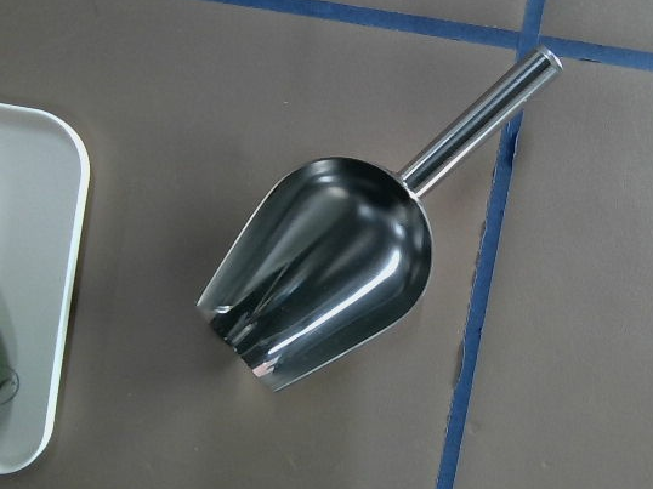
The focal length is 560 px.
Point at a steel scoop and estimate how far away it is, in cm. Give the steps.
Pixel: (328, 265)
Edge pixels: (235, 349), (550, 52)
Apparent size = √((550 - 235)² + (349 - 52)²) = 433 px
Real size ≈ 23.5 cm
Distance from the camera = focal length × real size / apparent size = 560 × 23.5 / 433 = 30.4 cm
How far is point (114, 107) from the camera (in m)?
0.336
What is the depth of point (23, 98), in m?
0.338
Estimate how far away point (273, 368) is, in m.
0.324
